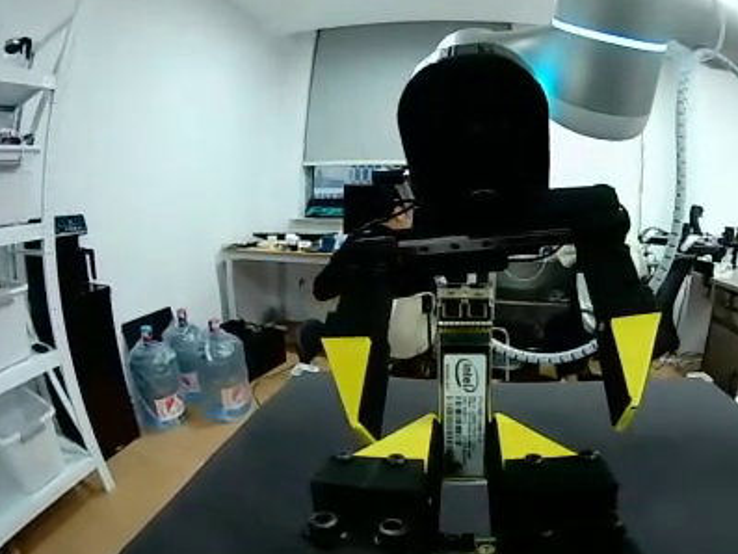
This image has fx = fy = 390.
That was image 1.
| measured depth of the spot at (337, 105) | 126 inches. |
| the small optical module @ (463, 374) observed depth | 4 inches. |
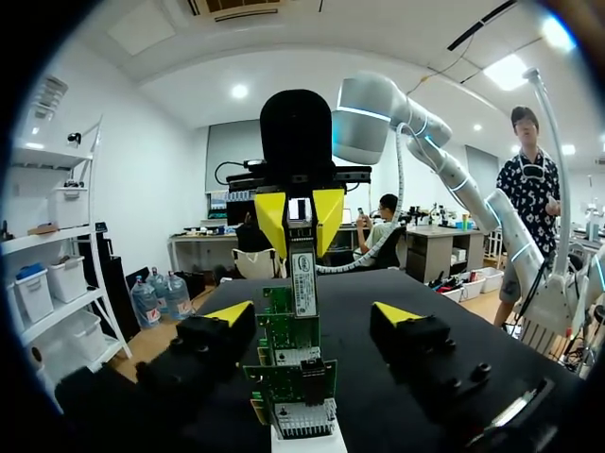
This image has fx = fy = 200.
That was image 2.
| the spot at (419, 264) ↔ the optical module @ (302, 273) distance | 84 inches. |
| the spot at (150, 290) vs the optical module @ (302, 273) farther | The spot at (150, 290). |
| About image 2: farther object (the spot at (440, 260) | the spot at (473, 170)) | The spot at (473, 170). |
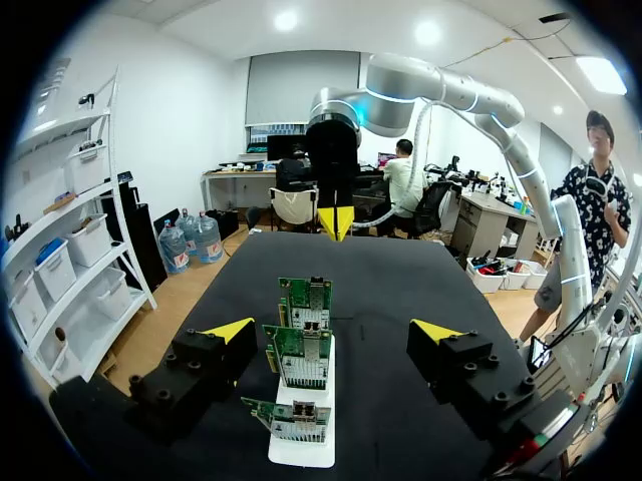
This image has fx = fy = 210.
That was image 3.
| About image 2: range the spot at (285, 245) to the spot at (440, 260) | 86 inches. |
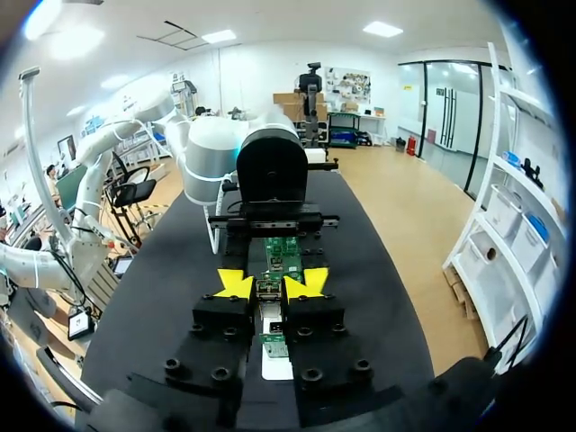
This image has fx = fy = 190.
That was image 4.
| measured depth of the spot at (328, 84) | 131 inches. |
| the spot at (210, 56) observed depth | 112 inches. |
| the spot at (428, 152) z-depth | 120 inches. |
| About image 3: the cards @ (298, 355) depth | 8 inches. |
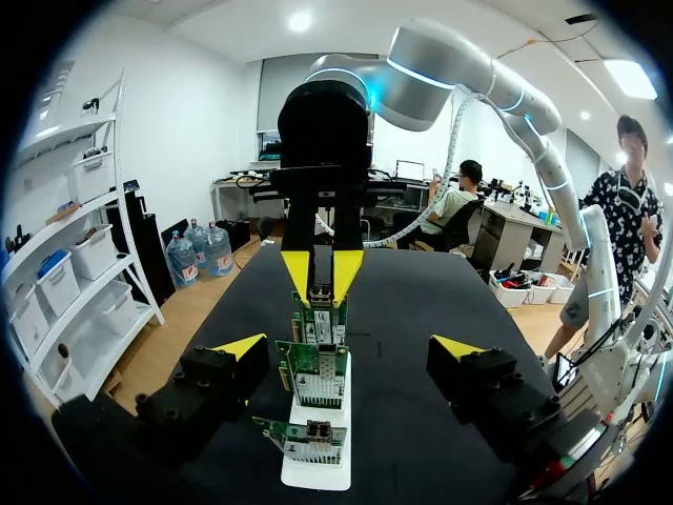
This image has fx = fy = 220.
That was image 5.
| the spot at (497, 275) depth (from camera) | 64 inches. |
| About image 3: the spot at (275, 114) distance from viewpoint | 106 inches. |
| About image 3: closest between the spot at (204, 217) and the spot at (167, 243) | The spot at (167, 243). |
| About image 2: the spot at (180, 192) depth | 101 inches. |
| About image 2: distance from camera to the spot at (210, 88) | 67 inches. |
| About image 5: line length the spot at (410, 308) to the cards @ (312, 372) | 12 inches. |
